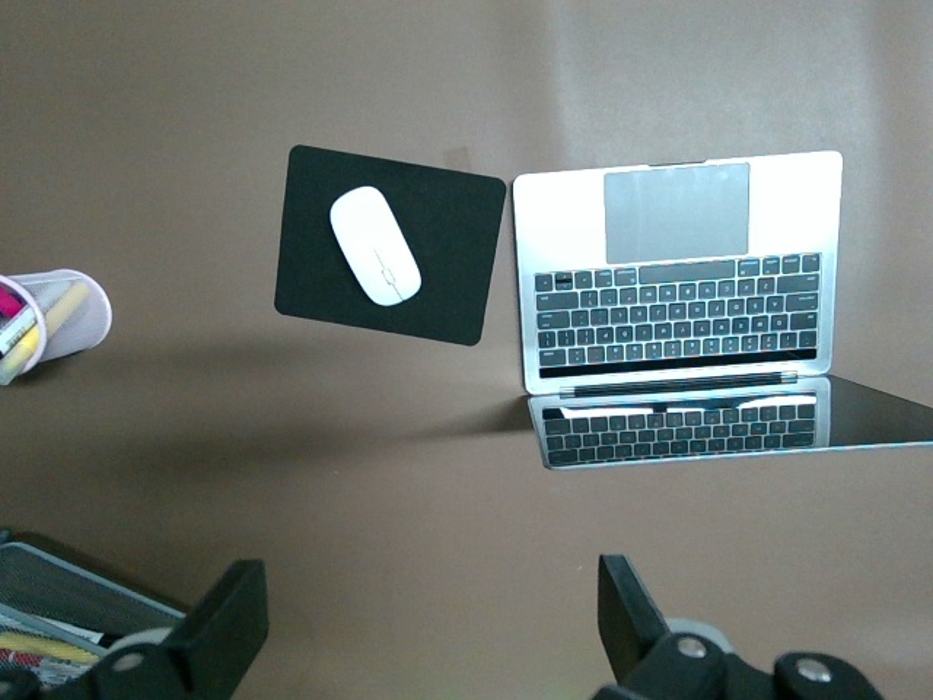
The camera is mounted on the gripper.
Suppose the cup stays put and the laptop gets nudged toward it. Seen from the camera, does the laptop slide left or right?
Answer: left
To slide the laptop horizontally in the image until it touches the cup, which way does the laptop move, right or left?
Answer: left
